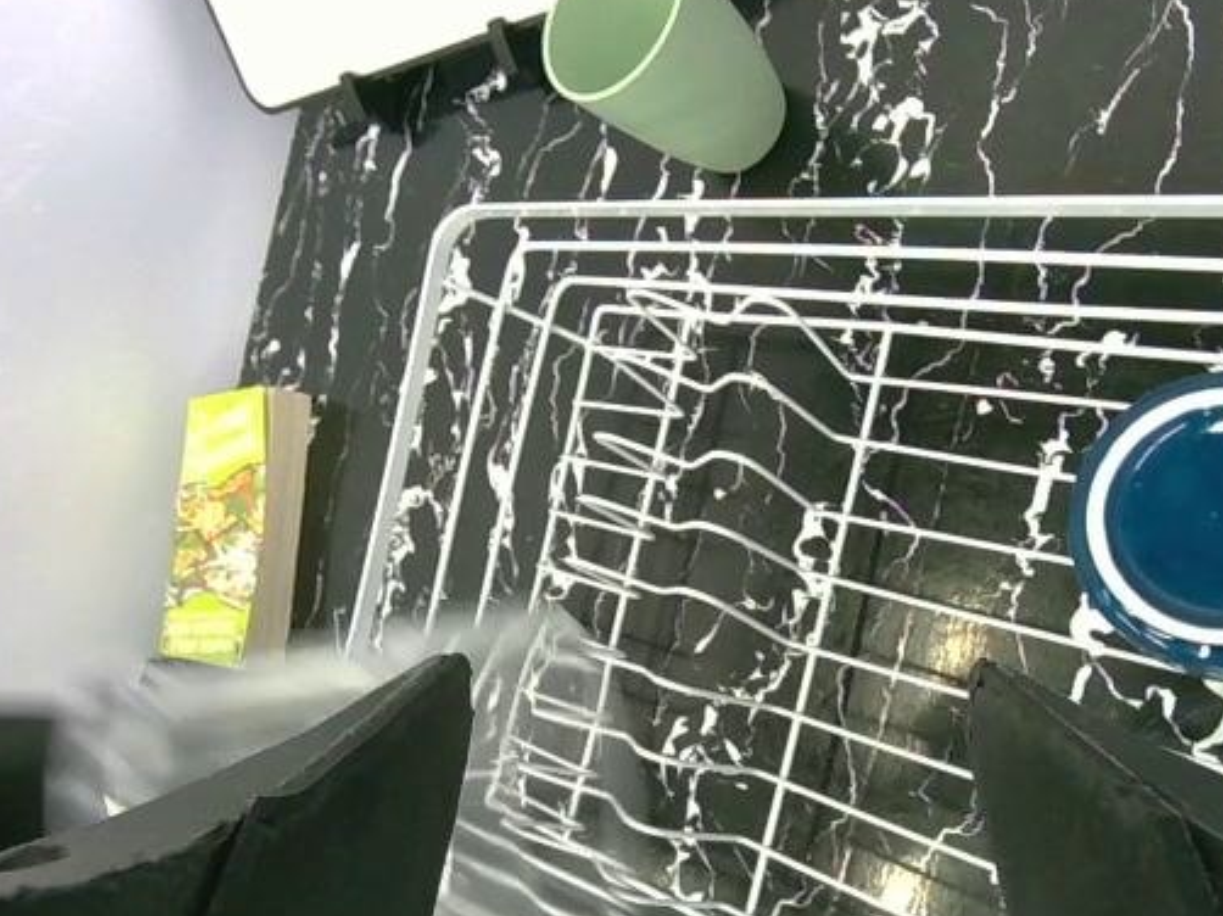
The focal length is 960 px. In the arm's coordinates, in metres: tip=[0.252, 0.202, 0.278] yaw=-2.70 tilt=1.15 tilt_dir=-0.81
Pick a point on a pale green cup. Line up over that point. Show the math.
Pale green cup: at (661, 59)
Going straight down, the gripper lands at: (1114, 711)
Offset right in the picture ≈ -0.129 m
Offset up in the picture ≈ 0.263 m
Picture right, in the arm's axes = (cos(yaw), sin(yaw)) = (cos(-2.70), sin(-2.70)) = (-0.904, -0.427)
Picture up, in the arm's axes = (-sin(yaw), cos(yaw)) = (0.427, -0.904)
Move = offset right · picture right + offset up · picture up = -0.129 · (-0.904, -0.427) + 0.263 · (0.427, -0.904) = (0.229, -0.183) m
Target = tip + move = (0.252, 0.202) + (0.229, -0.183) = (0.481, 0.019) m
Distance to move = √(0.229² + (-0.183)²) = 0.293 m
Already lined up (within 0.02 m)? 0.293 ≥ 0.02, so no
